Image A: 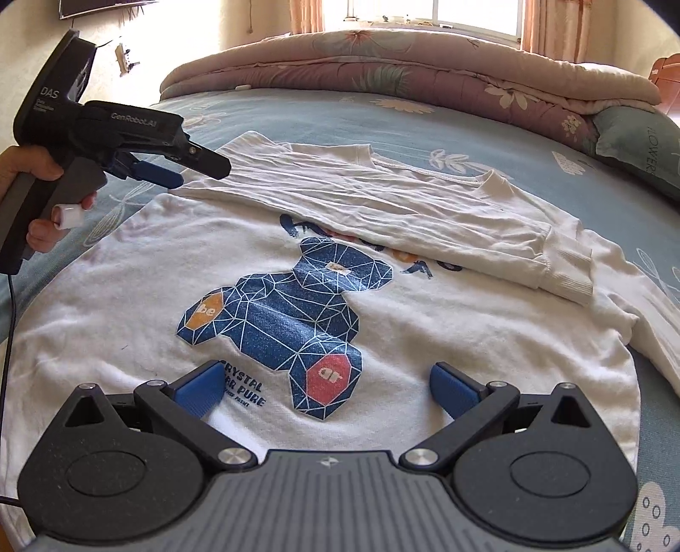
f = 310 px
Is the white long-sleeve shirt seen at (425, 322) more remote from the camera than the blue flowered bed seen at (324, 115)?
no
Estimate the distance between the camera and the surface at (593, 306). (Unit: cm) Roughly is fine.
16 centimetres or so.
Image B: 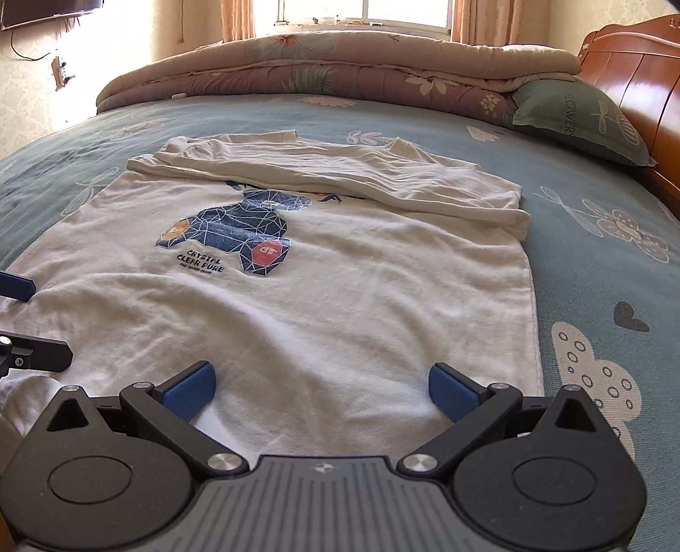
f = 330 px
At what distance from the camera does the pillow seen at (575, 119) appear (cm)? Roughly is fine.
Close to 60 centimetres.
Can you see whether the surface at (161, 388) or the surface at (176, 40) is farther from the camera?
It's the surface at (176, 40).
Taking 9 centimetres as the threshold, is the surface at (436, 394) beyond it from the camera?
yes
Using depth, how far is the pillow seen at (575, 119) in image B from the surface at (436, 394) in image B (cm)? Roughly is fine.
I'd say 85 centimetres.
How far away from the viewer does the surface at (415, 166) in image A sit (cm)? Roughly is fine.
I'd say 34 centimetres.
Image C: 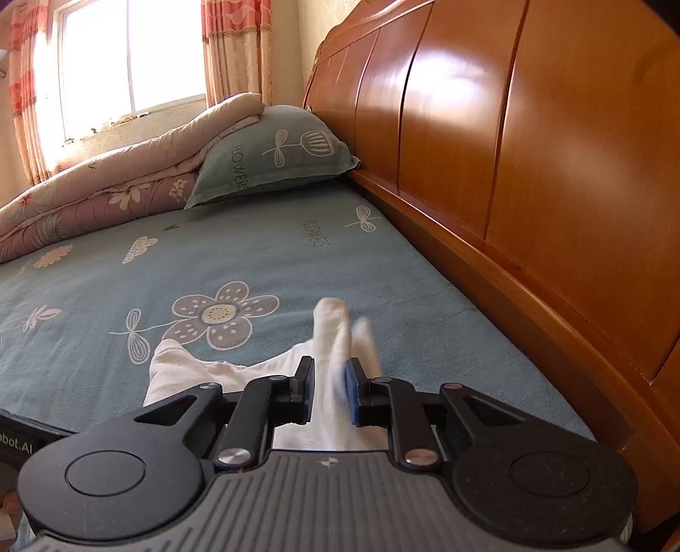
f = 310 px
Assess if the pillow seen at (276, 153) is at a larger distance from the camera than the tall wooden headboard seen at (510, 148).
yes
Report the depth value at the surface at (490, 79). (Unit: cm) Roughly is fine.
The surface at (490, 79) sits about 27 centimetres away.
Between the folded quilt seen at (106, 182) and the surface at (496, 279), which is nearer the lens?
Should be the surface at (496, 279).
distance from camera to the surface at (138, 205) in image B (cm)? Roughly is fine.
I'd estimate 27 centimetres.
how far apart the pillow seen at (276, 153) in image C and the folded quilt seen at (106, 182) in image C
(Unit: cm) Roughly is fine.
My estimate is 56 centimetres.
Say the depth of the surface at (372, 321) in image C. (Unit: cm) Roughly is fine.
I'd say 35 centimetres.
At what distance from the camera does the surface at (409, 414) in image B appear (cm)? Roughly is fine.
It's roughly 13 centimetres from the lens.
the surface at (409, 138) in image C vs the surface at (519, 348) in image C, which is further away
The surface at (409, 138) in image C is further.
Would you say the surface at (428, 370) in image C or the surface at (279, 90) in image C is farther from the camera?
The surface at (279, 90) in image C lies farther out.
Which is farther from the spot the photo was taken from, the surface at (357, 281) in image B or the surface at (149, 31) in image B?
The surface at (149, 31) in image B, I'd say.
